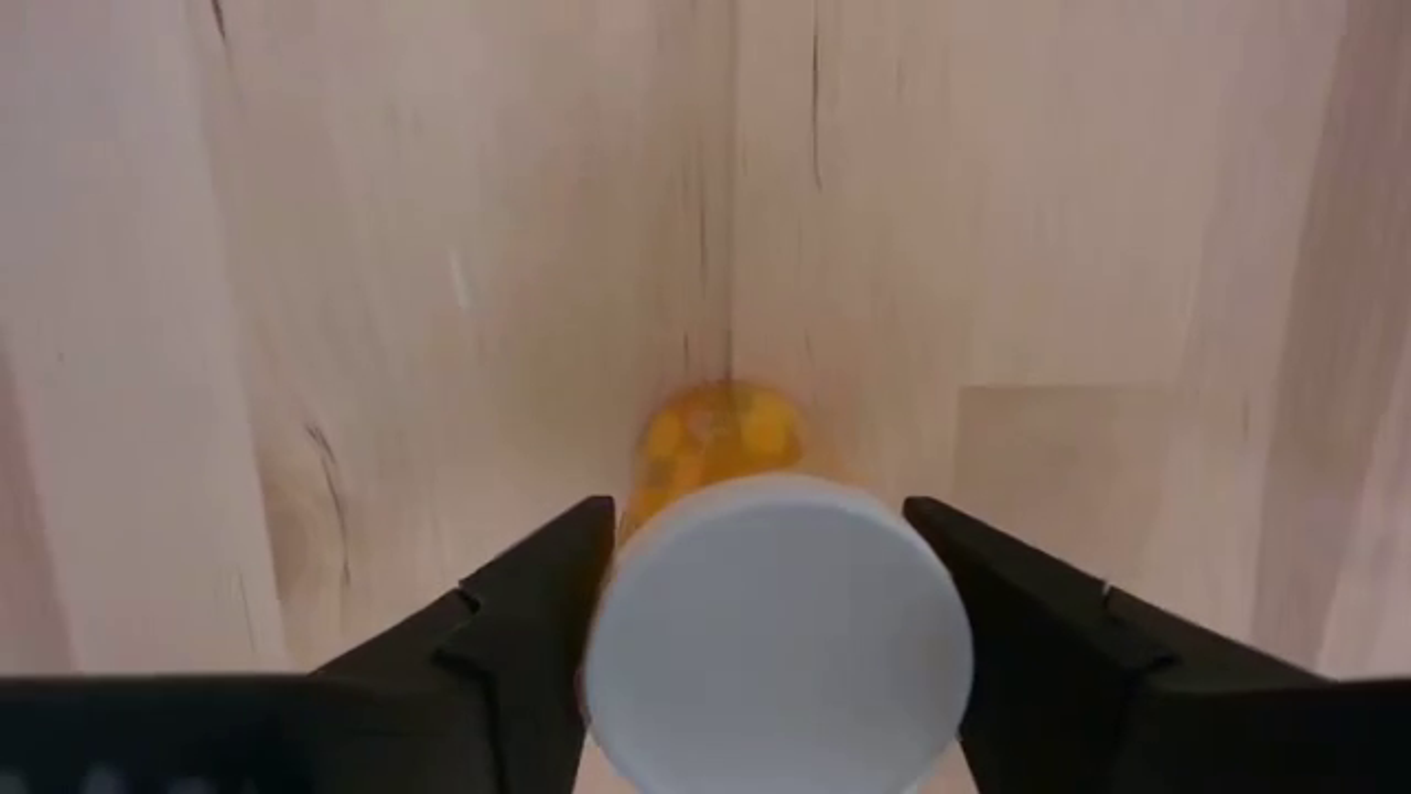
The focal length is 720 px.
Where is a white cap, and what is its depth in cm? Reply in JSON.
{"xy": [777, 669], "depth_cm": 8.3}
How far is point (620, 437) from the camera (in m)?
0.142
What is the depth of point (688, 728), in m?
0.084
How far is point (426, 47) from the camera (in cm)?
12.1
